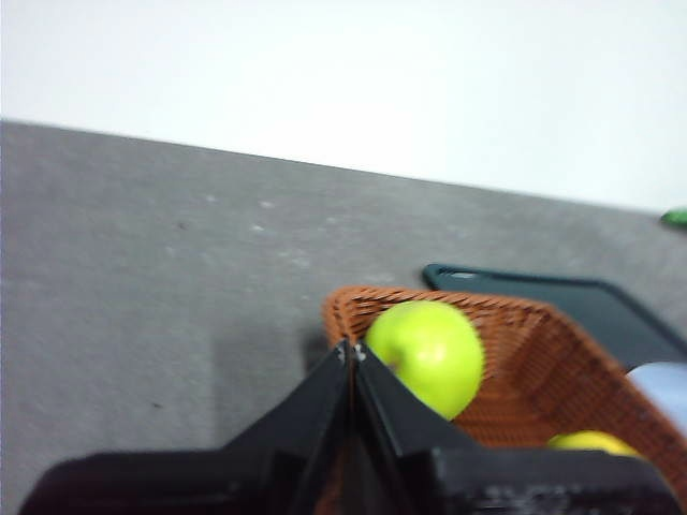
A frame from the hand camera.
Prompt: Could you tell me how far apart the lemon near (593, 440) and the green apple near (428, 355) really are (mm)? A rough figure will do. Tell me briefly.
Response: They're about 95 mm apart.

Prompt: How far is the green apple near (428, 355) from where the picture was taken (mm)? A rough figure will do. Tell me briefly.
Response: About 267 mm from the camera.

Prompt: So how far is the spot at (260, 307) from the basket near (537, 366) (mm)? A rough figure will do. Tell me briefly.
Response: Approximately 221 mm.

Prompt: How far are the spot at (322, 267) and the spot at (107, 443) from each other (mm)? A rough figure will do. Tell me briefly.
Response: approx 267 mm

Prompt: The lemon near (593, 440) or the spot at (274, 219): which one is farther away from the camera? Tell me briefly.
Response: The spot at (274, 219) sits farther back.

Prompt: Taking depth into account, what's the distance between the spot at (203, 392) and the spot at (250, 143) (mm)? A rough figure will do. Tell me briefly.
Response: About 522 mm, straight-line.

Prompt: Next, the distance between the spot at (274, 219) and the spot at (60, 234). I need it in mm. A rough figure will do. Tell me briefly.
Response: ~217 mm

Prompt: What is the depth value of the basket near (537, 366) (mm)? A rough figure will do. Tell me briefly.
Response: I'd estimate 367 mm.

